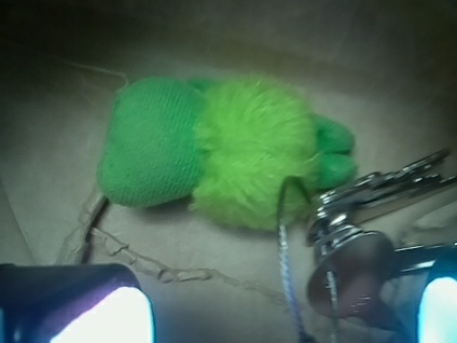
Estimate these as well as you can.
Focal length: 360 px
Ignore everything else; how wide is the fuzzy green plush toy near (219, 142), in m?

0.040 meters

How much length does the fuzzy green plush toy near (219, 142) have, in m?

0.072 meters

Please tell me the depth of the fuzzy green plush toy near (219, 142) as seen from the camera. Give it in m.

0.091 meters

